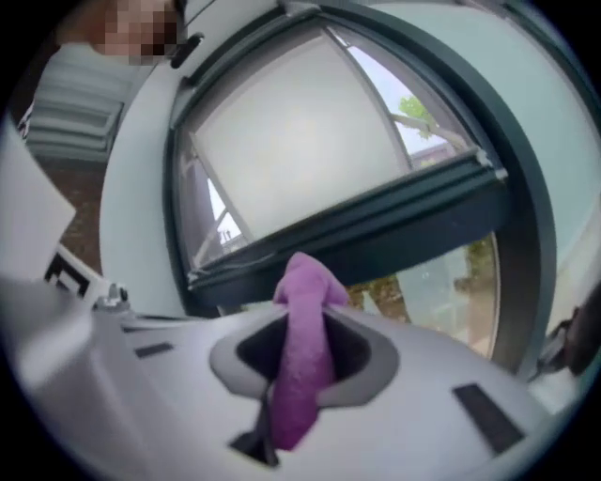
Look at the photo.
Find the cloth. Give the pixel, then the depth in centimetres. -> 305,348, 7.6 centimeters
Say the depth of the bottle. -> not found
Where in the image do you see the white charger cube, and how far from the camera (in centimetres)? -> not in frame
